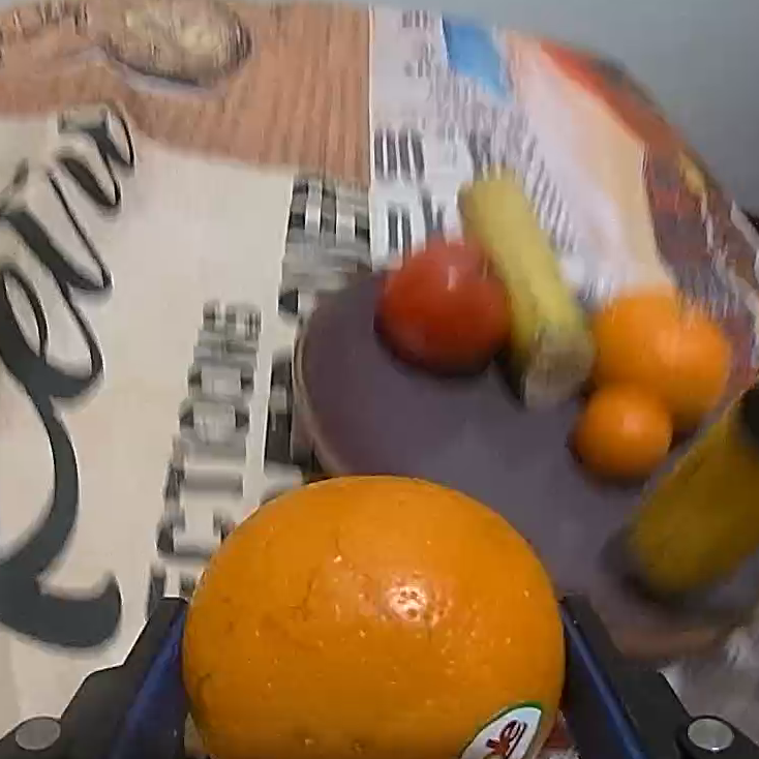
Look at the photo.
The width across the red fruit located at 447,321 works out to 4.6 cm.
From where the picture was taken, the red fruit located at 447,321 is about 21.5 cm away.
